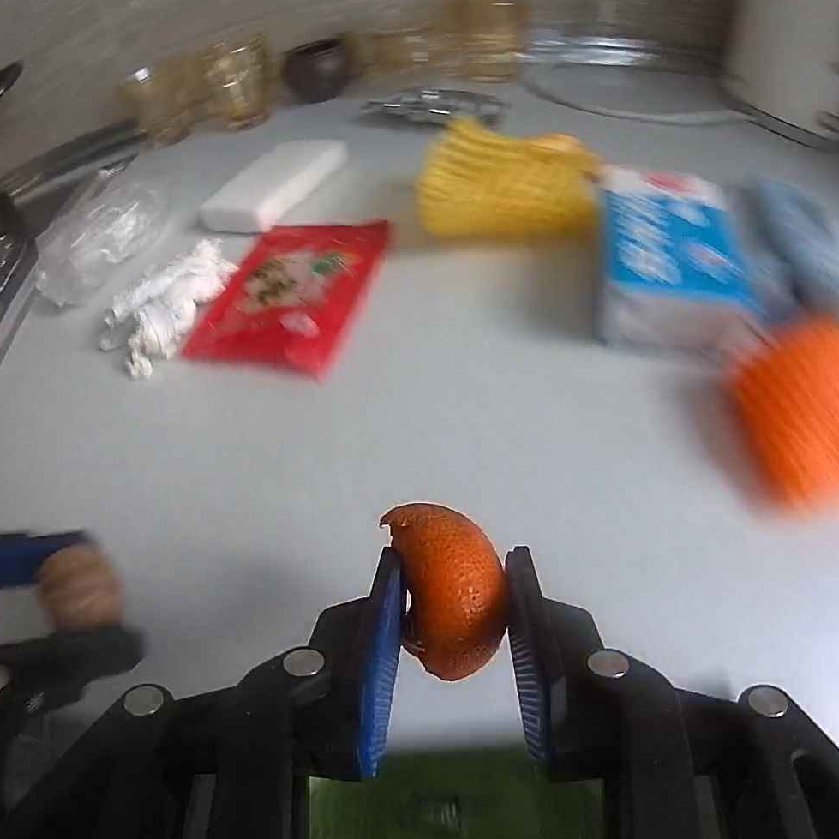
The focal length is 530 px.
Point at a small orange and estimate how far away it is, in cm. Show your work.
Position in the image: (452, 570)
Edge pixels: (411, 596), (504, 577)
Span in pixels = √((504 - 411)² + (596 - 577)²) = 95 px
True span ≈ 2.0 cm
Distance from the camera = focal length · true span / span in pixels = 530 · 2.0 / 95 = 11.2 cm
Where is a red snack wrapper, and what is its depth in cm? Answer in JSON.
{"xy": [285, 310], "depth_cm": 25.6}
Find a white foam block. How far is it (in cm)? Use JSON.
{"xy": [252, 202], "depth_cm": 30.6}
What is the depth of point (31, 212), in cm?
40.9
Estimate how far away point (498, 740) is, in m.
0.157
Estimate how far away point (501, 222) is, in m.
0.264
